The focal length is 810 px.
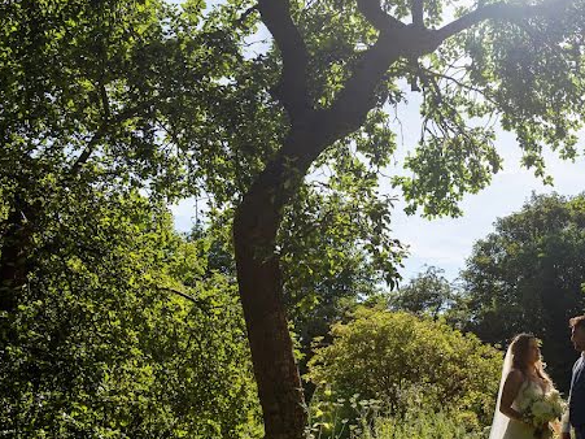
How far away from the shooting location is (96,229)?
11.3 metres

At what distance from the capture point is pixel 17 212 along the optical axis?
11.3 meters

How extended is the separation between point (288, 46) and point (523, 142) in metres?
4.69

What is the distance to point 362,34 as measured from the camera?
37.6ft

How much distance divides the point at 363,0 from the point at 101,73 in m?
3.01

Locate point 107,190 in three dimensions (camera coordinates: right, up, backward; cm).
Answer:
(-250, 39, -1161)

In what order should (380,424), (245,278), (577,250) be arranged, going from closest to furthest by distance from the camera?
(245,278), (380,424), (577,250)

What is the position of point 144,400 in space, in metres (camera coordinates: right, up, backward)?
(-2.25, -2.80, -12.88)

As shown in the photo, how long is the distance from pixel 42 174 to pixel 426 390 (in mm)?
14379

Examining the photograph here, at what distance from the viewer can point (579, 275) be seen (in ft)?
138

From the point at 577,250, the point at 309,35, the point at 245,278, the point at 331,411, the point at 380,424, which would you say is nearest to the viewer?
the point at 245,278

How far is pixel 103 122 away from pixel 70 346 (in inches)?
139

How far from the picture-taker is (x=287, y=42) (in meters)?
8.81

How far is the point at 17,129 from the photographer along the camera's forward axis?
10614mm

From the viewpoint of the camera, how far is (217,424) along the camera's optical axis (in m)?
14.2

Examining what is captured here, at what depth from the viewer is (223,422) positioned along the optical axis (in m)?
14.4

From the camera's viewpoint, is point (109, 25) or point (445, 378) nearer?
point (109, 25)

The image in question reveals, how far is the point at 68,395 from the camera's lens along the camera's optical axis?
11.3 metres

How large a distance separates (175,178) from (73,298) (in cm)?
251

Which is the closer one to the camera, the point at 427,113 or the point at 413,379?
the point at 427,113

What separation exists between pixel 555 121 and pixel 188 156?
5.17 m

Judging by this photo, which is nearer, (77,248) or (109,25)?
(109,25)

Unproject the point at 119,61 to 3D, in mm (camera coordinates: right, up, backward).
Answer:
(-1687, 1561, -8478)
